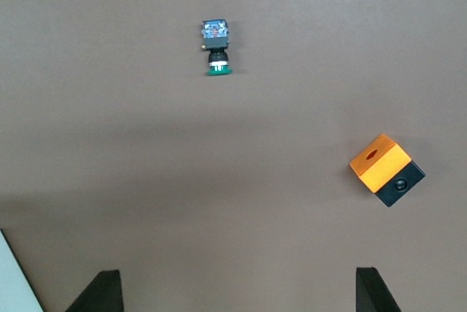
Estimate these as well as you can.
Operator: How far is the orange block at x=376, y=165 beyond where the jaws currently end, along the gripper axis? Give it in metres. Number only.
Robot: 0.392
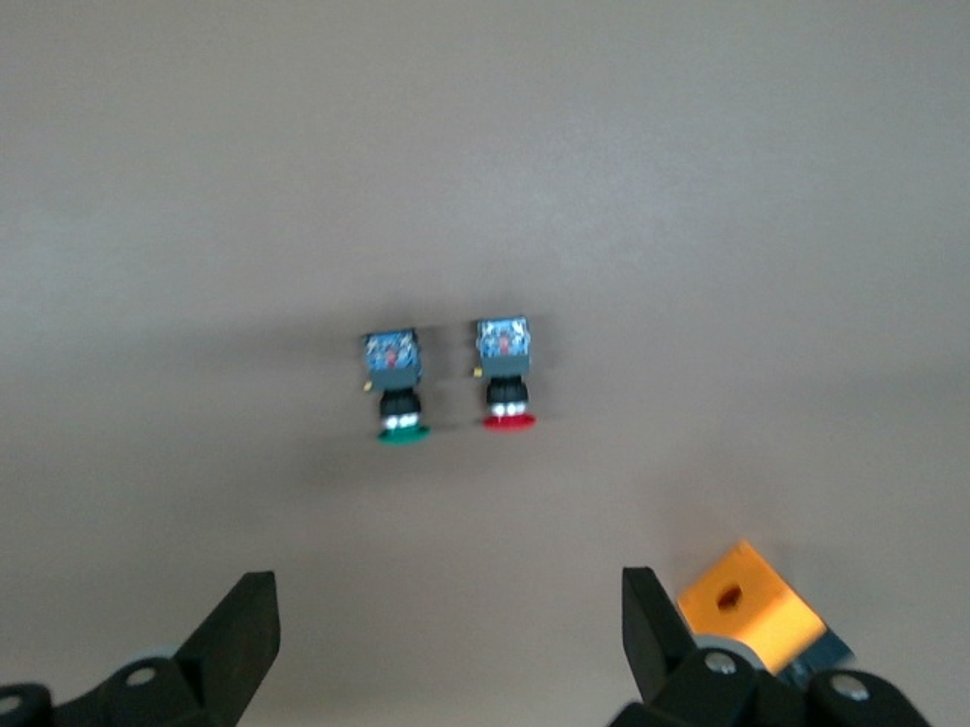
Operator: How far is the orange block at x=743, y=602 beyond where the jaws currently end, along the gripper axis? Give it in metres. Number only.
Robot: 0.220
